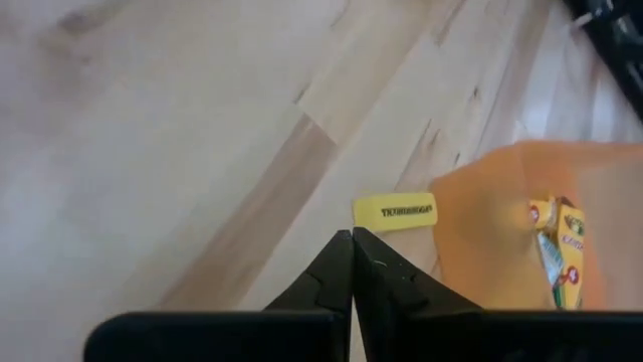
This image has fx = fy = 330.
What's the z-distance of the small yellow block near (395, 210) from the camera? Report lengths in inches.
Answer:
8.2
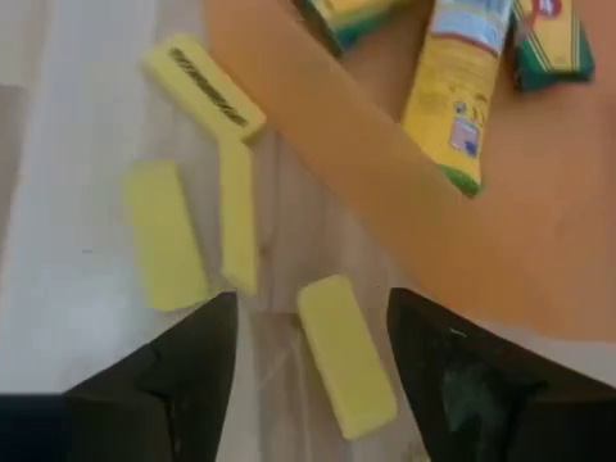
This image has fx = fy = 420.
What's the z-distance of the point at (549, 218) from the camera? Report lengths in inches.
Answer:
7.8
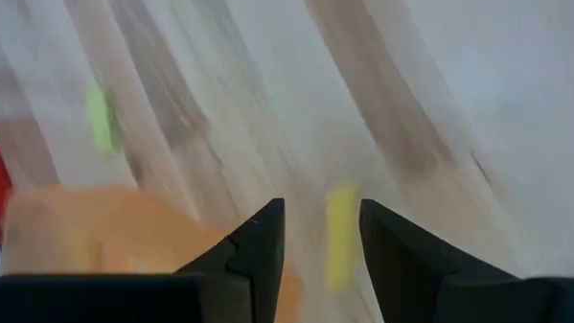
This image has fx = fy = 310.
What's the z-distance of the tabletop near (447, 72) from the camera? Report lengths in inches.
Answer:
5.5
